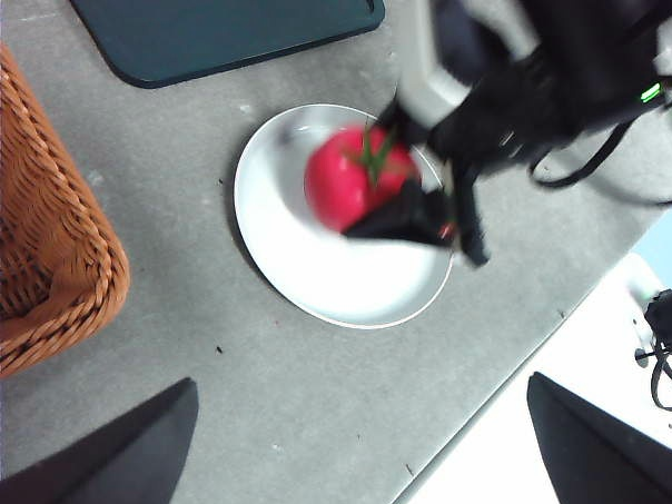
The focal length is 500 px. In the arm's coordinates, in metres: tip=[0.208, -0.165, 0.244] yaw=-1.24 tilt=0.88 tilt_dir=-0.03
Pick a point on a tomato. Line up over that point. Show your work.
Tomato: at (359, 169)
Where the gripper would land: (219, 463)
Error right in the picture ≈ 0.055 m
Error up in the picture ≈ 0.176 m
Picture right, in the arm's axes = (cos(yaw), sin(yaw)) = (cos(-1.24), sin(-1.24)) = (0.325, -0.946)
Picture up, in the arm's axes = (-sin(yaw), cos(yaw)) = (0.946, 0.325)
Move = error right · picture right + error up · picture up = 0.055 · (0.325, -0.946) + 0.176 · (0.946, 0.325) = (0.184, 0.005) m
Target = tip + move = (0.208, -0.165) + (0.184, 0.005) = (0.392, -0.160) m
Distance to move = √(0.184² + 0.005²) = 0.184 m
Lined up before the move (within 0.02 m)? 0.184 ≥ 0.02, so no
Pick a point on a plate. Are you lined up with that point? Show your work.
Plate: at (352, 283)
Where the gripper would land: (219, 463)
Error right in the picture ≈ 0.082 m
Error up in the picture ≈ 0.131 m
Picture right, in the arm's axes = (cos(yaw), sin(yaw)) = (cos(-1.24), sin(-1.24)) = (0.325, -0.946)
Picture up, in the arm's axes = (-sin(yaw), cos(yaw)) = (0.946, 0.325)
Move = error right · picture right + error up · picture up = 0.082 · (0.325, -0.946) + 0.131 · (0.946, 0.325) = (0.151, -0.035) m
Target = tip + move = (0.208, -0.165) + (0.151, -0.035) = (0.359, -0.200) m
Distance to move = √(0.151² + (-0.035)²) = 0.155 m
Lined up (within 0.02 m)? 0.155 ≥ 0.02, so no
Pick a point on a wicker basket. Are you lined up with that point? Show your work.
Wicker basket: at (62, 258)
Where the gripper would land: (219, 463)
Error right in the picture ≈ -0.103 m
Error up in the picture ≈ 0.099 m
Picture right, in the arm's axes = (cos(yaw), sin(yaw)) = (cos(-1.24), sin(-1.24)) = (0.325, -0.946)
Picture up, in the arm's axes = (-sin(yaw), cos(yaw)) = (0.946, 0.325)
Move = error right · picture right + error up · picture up = -0.103 · (0.325, -0.946) + 0.099 · (0.946, 0.325) = (0.060, 0.130) m
Target = tip + move = (0.208, -0.165) + (0.060, 0.130) = (0.268, -0.035) m
Distance to move = √(0.060² + 0.130²) = 0.143 m
Lined up (within 0.02 m)? 0.143 ≥ 0.02, so no
